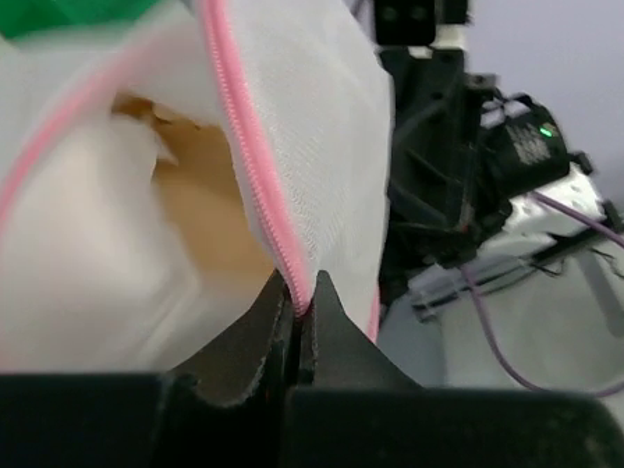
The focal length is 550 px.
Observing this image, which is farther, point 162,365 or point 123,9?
point 123,9

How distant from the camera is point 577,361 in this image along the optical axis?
3.097 ft

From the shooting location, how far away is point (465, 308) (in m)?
0.887

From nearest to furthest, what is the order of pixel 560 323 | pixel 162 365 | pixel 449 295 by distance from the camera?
pixel 162 365 < pixel 449 295 < pixel 560 323

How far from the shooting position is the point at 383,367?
83 mm

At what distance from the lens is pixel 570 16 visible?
650 mm

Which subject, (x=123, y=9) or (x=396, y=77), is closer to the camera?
(x=396, y=77)

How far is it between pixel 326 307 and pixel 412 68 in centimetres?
22.0

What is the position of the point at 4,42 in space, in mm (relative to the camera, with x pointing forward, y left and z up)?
(394, 224, 140)

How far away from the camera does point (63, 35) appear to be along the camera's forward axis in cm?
38.1

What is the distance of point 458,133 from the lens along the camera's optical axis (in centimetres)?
29.0

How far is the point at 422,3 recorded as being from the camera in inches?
12.32

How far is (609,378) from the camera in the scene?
2.990 ft

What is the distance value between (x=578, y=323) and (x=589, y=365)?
0.073 m

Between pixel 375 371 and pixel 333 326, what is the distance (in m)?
0.021

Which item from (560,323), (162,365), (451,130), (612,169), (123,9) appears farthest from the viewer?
(560,323)

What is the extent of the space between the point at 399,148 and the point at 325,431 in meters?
0.213

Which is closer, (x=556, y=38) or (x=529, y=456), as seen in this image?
(x=529, y=456)

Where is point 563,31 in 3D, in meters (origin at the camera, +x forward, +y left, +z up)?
(0.660, -0.315, 0.254)

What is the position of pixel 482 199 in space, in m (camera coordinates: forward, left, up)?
(0.382, -0.121, 0.024)

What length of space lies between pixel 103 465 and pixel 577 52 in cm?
76.8

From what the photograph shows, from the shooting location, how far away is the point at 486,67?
699 mm

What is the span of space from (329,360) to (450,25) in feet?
0.943
